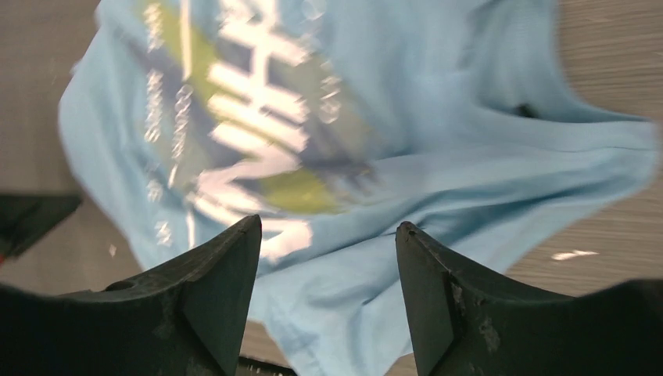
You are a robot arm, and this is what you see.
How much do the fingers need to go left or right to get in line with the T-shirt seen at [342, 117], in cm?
About 1.0cm to the right.
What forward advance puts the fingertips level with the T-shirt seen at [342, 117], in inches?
Approx. 6.2in.
